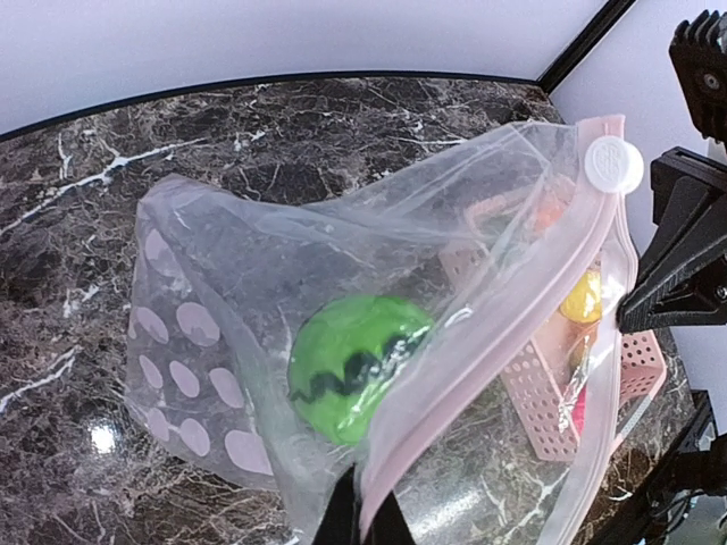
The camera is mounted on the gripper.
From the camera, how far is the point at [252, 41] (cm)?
41.7cm

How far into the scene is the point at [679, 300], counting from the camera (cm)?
14.4cm

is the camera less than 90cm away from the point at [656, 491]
yes

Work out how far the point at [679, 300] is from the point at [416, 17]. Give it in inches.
19.7in

